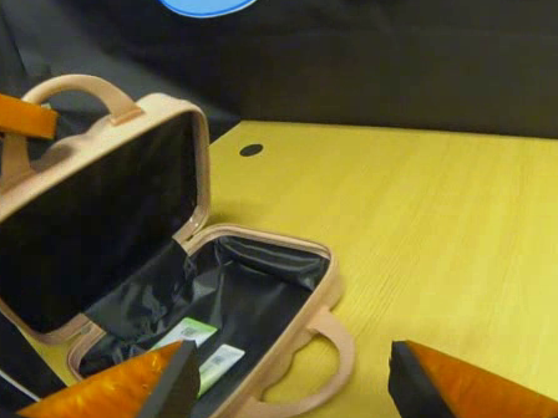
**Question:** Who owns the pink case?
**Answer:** I can't tell from the photo who owns it.

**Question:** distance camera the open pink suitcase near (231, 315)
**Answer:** 0.481 metres, roughly.

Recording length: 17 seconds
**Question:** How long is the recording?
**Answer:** 17 seconds

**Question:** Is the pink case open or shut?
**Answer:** The pink case is open.

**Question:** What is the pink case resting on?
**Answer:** A yellow wood-grain tabletop.

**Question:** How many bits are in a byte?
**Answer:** Eight bits.

